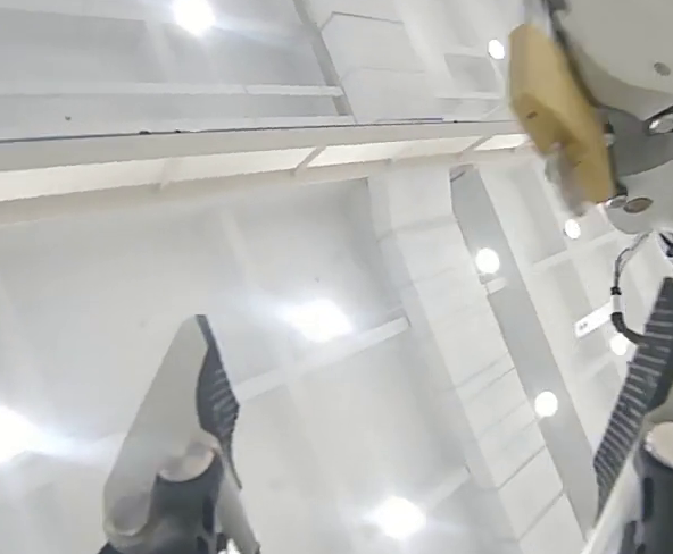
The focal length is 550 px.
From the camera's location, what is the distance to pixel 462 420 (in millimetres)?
3618

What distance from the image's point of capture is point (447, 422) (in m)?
3.70

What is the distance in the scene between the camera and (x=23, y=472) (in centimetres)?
235.3

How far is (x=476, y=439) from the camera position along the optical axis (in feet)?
11.79
